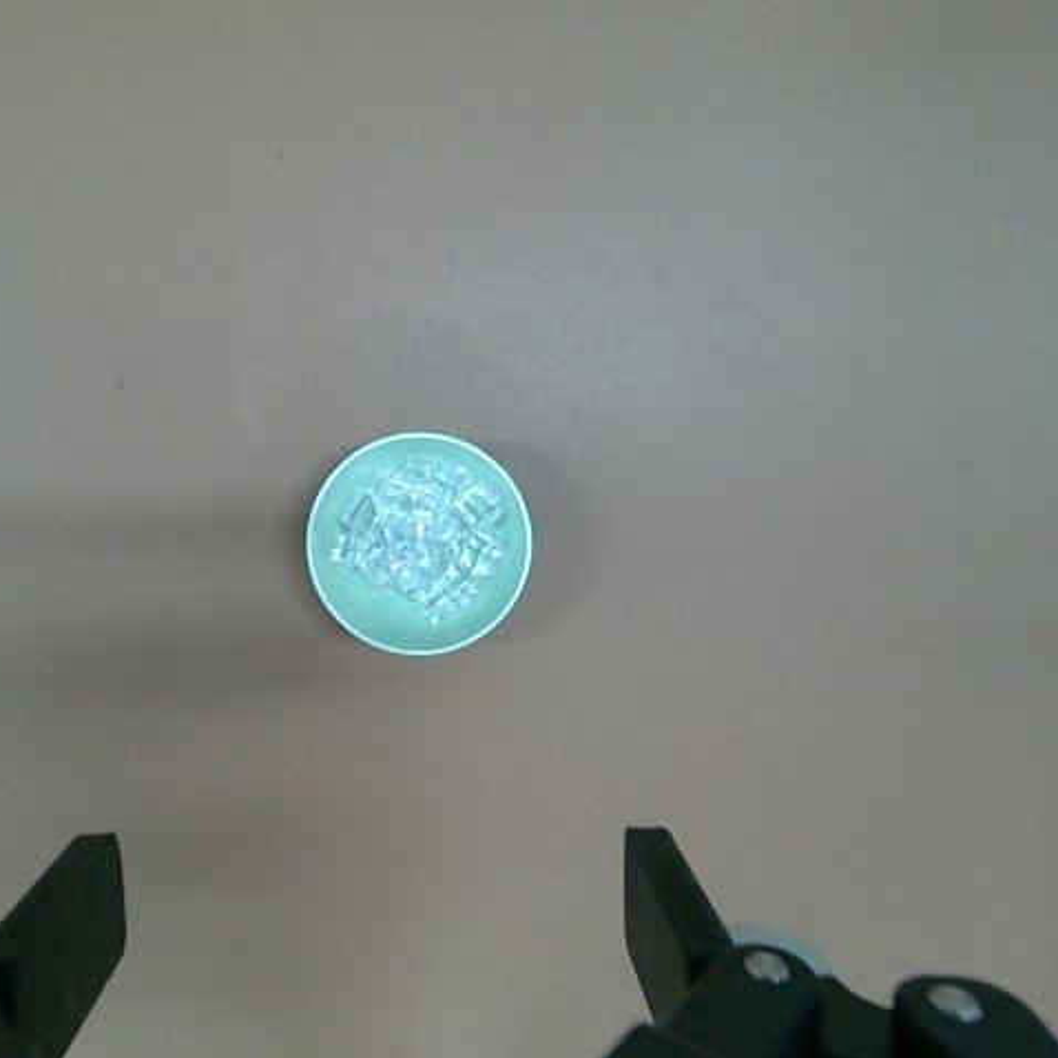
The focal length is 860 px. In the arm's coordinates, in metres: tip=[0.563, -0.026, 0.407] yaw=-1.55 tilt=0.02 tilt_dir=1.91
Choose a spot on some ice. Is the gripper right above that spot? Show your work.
Ice: at (419, 538)
Spot straight below the gripper: (415, 556)
Gap right in the picture ≈ 0.003 m
Gap up in the picture ≈ 0.011 m
Picture right, in the arm's axes = (cos(yaw), sin(yaw)) = (cos(-1.55), sin(-1.55)) = (0.021, -1.000)
Picture up, in the arm's axes = (-sin(yaw), cos(yaw)) = (1.000, 0.021)
Move = gap right × picture right + gap up × picture up = 0.003 × (0.021, -1.000) + 0.011 × (1.000, 0.021) = (0.011, -0.003) m
Target = tip + move = (0.563, -0.026) + (0.011, -0.003) = (0.574, -0.029) m
Length of the move = √(0.011² + (-0.003)²) = 0.011 m
Lined up (within 0.02 m)? 0.011 < 0.02, so yes
